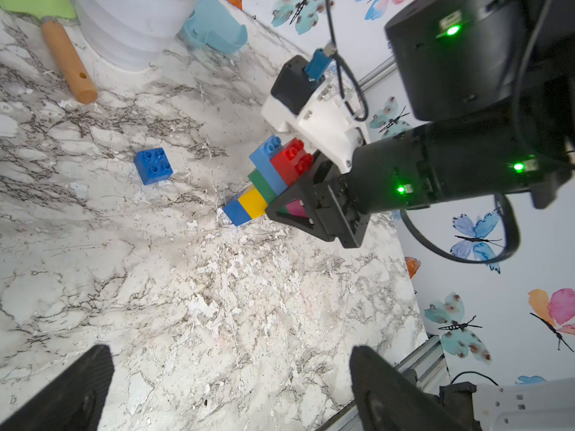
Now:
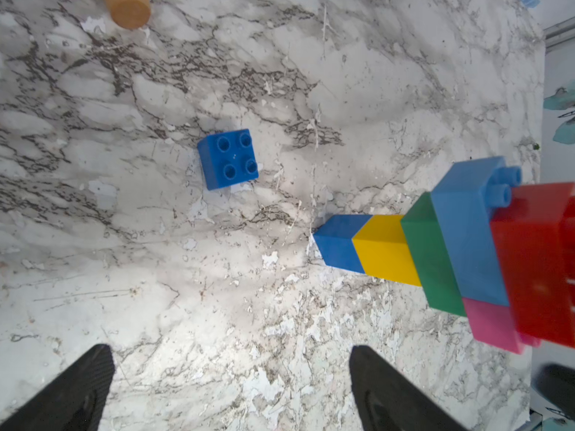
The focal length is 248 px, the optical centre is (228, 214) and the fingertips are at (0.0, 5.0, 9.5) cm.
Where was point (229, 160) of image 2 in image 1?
[153, 163]
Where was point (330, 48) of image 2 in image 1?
[208, 104]
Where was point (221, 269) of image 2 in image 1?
[160, 231]
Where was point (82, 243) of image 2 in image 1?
[70, 217]
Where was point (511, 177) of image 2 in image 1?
[270, 140]
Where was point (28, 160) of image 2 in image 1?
[34, 173]
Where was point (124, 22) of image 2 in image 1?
[84, 101]
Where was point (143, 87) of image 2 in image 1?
[97, 132]
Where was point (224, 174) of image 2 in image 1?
[151, 170]
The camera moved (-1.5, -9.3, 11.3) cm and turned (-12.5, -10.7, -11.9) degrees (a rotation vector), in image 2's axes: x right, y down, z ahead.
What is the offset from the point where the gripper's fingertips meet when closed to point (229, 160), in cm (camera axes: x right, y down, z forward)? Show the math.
Same point in image 1: (153, 163)
Lens distortion: small
Without the rotation = (153, 163) rotated by (12.5, 10.7, 11.9) degrees = (216, 96)
Shift in y = 96 − 160 = -64 px
Pixels from centre = 96 − 214 = -118 px
Depth = (focal length × move down − pixels from centre × move ahead) ÷ shift = (248 × (-9.3) − (-118) × 11.3) ÷ (-64) = (-2306.4 − (-1333.4)) ÷ (-64) = -973 ÷ (-64) = 15.2 cm
Right of the camera = (x − centre x) × depth ÷ focal length = (229 − 228) × 15.2 ÷ 248 = 0.1 cm
Down from the camera = (y − centre y) × depth ÷ focal length = (160 − 214) × 15.2 ÷ 248 = -3.3 cm
Offset = (right, down, depth) − fingertips = (0.1, -3.3, 15.2) − (0.0, 5.0, 9.5) = (0.1, -8.3, 5.7) cm
If I closed now, would that point be between the fingertips? no
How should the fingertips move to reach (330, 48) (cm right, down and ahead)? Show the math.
Same point in image 1: (208, 104)
Lens distortion: small, but non-square pixels can throw off triangulation
Estimated depth ≈ 22.9 cm
Right of the camera ≈ 9.4 cm
Down from the camera ≈ -14.5 cm
Offset = (right, down, depth) − fingertips = (9.4, -14.5, 22.9) − (0.0, 5.0, 9.5) = (9.4, -19.5, 13.4) cm
If I closed now, would that point be between the fingertips? no
